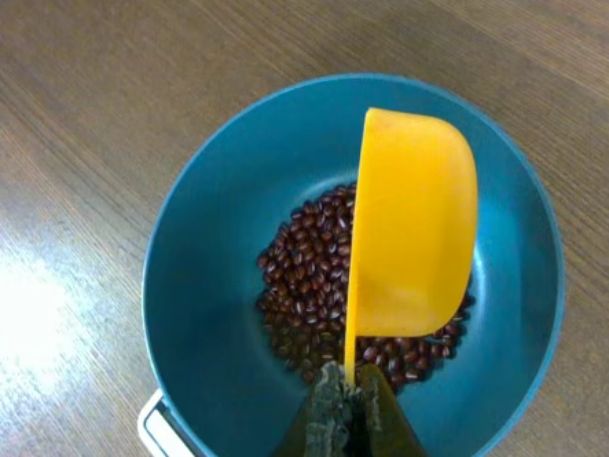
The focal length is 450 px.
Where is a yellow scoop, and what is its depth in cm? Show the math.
Pixel: (413, 237)
Opposite edges: (405, 335), (424, 116)
Size in the image = √((424 - 405)² + (335 - 116)²) = 220 px
Actual size ≈ 5.4 cm
Depth = focal length × actual size / size in the image = 450 × 5.4 / 220 = 11.0 cm
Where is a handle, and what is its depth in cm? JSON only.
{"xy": [165, 434], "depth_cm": 25.8}
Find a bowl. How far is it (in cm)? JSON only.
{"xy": [282, 153], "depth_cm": 22.8}
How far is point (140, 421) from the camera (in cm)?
26.4
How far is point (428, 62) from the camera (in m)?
0.305
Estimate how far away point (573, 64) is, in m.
0.283
